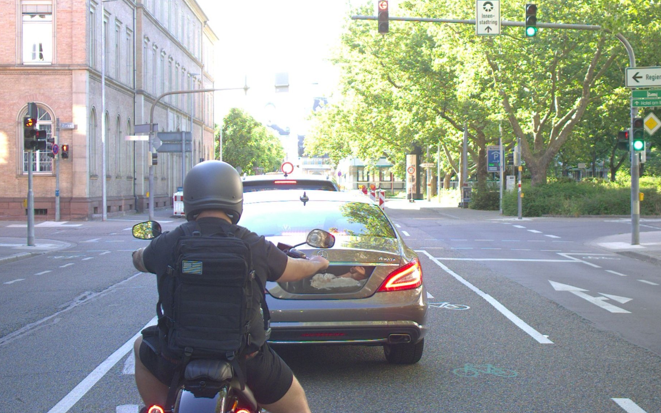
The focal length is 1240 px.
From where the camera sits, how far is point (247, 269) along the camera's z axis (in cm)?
486

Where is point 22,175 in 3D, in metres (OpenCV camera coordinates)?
(-12.00, -1.20, 48.41)

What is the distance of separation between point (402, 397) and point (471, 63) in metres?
53.0

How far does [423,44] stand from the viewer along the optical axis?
2758 inches

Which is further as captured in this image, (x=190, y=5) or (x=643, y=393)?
(x=190, y=5)

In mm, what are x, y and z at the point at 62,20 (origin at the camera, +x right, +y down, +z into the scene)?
(-10495, -7229, 48527)

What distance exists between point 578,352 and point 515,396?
101 inches

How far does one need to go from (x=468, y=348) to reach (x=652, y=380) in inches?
84.1

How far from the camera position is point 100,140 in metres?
48.8

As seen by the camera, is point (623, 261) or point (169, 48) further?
point (169, 48)

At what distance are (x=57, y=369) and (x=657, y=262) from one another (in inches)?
691

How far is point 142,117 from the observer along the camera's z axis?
195 ft

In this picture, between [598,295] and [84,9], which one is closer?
[598,295]

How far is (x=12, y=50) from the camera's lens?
48.3 metres

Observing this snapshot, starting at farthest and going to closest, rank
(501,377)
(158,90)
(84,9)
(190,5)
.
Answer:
(190,5) → (158,90) → (84,9) → (501,377)

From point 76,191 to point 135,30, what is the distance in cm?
1172

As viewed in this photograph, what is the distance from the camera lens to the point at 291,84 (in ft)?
170

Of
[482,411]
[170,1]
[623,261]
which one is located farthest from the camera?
[170,1]

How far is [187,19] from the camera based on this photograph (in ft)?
250

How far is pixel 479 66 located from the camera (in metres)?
57.9

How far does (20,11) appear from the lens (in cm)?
4825

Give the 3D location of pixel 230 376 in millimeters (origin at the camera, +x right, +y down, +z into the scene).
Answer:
(-390, 659, 4852)

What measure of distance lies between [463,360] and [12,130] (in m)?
40.3
